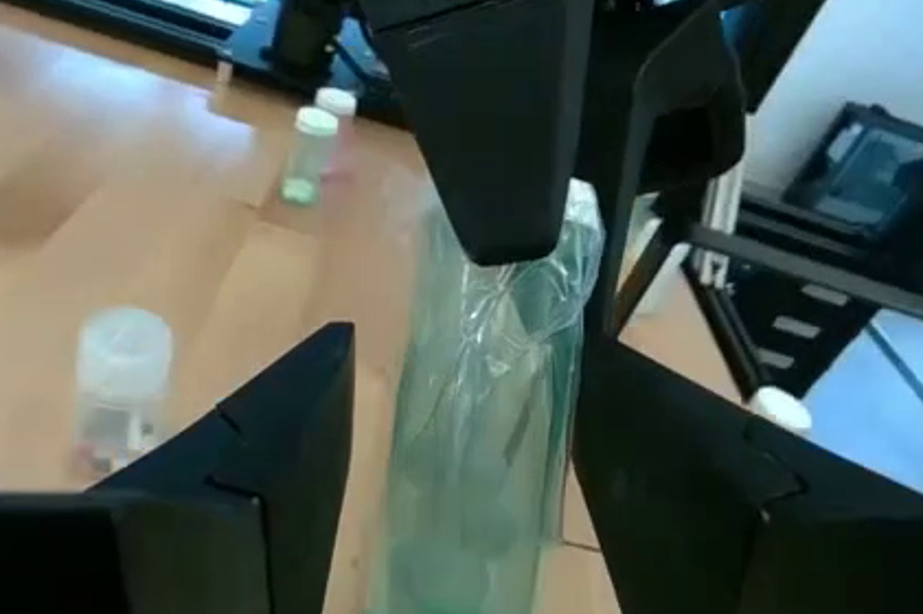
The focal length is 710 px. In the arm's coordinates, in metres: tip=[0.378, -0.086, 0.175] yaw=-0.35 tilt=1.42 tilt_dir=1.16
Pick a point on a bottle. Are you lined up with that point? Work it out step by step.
Bottle: pixel (490, 393)
Spot straight below the gripper: (462, 361)
Error right in the picture: about -0.001 m
Error up in the picture: about -0.016 m
Picture right, in the arm's axes = (cos(yaw), sin(yaw)) = (cos(-0.35), sin(-0.35)) = (0.939, -0.343)
Picture up, in the arm's axes = (-sin(yaw), cos(yaw)) = (0.343, 0.939)
Move = error right * picture right + error up * picture up = -0.001 * (0.939, -0.343) + (-0.016) * (0.343, 0.939) = (-0.006, -0.015) m
Target = tip + move = (0.378, -0.086) + (-0.006, -0.015) = (0.372, -0.101) m
Length of the move = sqrt((-0.006)^2 + (-0.015)^2) = 0.016 m
Lined up (within 0.02 m)? 0.016 < 0.02, so yes
